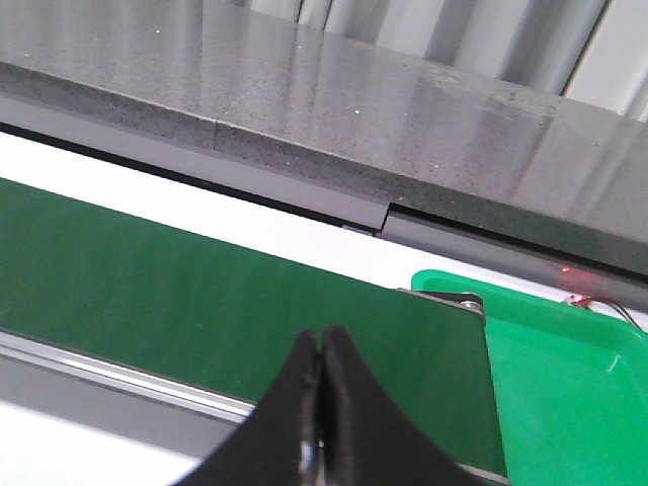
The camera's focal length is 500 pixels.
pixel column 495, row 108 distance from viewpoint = 88.1 cm
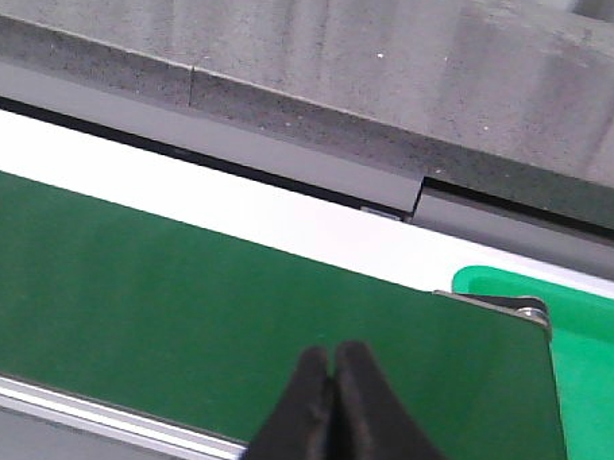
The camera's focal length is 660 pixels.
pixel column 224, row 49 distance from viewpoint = 62.3 cm
